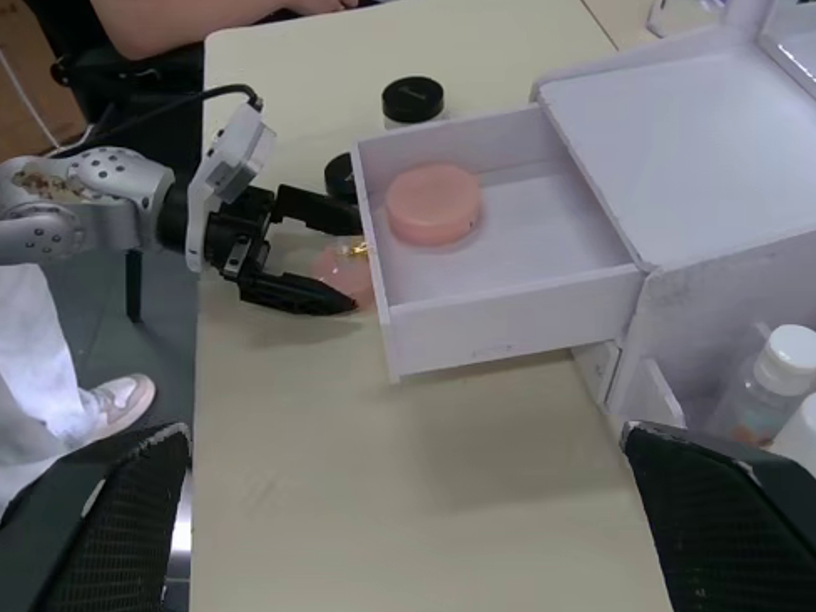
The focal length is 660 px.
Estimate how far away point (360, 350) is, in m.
0.420
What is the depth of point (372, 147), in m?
0.382
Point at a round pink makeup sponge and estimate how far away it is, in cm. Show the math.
Location: (435, 199)
Opposite edges: (387, 204), (480, 204)
Size in pixels = 480 - 387 = 93 px
True size ≈ 5.2 cm
Depth = focal length · true size / size in pixels = 660 · 5.2 / 93 = 36.9 cm
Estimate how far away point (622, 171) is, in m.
0.318
